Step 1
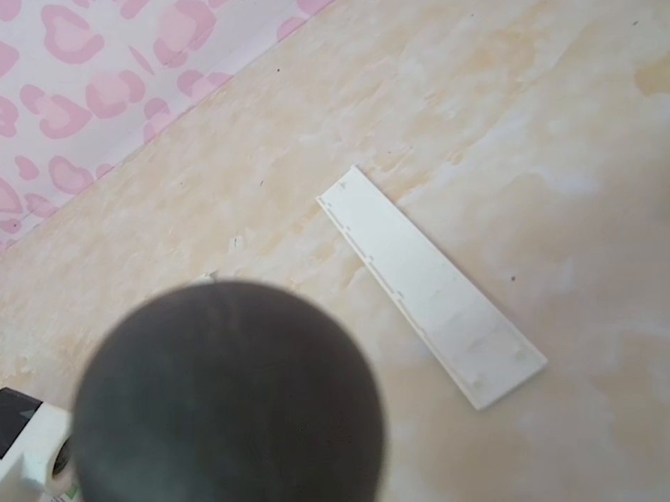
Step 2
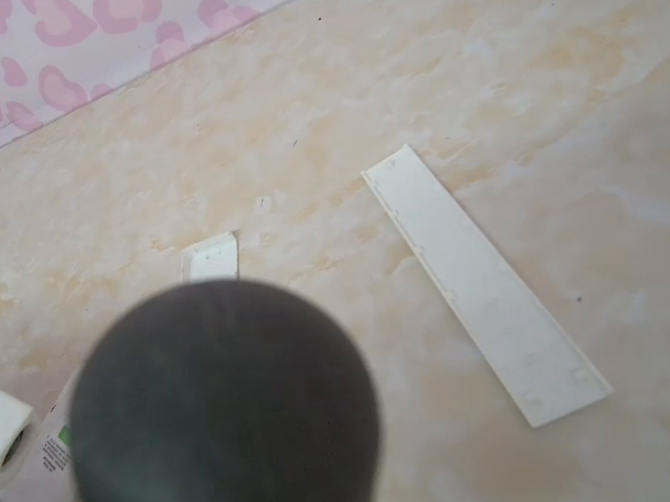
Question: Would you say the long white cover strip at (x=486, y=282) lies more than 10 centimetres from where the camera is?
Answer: Yes

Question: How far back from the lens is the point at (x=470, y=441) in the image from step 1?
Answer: Roughly 19.0 centimetres from the viewpoint.

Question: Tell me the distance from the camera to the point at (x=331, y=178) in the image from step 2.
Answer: Its depth is about 30.1 centimetres.

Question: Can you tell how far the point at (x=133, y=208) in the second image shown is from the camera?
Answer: Roughly 35.7 centimetres from the viewpoint.

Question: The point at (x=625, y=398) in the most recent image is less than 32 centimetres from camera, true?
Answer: Yes

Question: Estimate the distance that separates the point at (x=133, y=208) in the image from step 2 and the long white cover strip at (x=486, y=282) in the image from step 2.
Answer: About 26.1 centimetres apart.

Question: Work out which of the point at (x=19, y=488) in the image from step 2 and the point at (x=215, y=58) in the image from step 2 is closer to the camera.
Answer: The point at (x=19, y=488) in the image from step 2 is nearer.

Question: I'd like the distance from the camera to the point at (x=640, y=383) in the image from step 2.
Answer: Roughly 19.9 centimetres from the viewpoint.

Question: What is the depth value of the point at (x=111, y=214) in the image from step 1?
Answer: The depth is 45.4 centimetres.

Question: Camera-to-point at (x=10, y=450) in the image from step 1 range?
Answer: Looks like 18.4 centimetres.

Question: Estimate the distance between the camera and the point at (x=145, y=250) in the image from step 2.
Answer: Estimated at 32.6 centimetres.

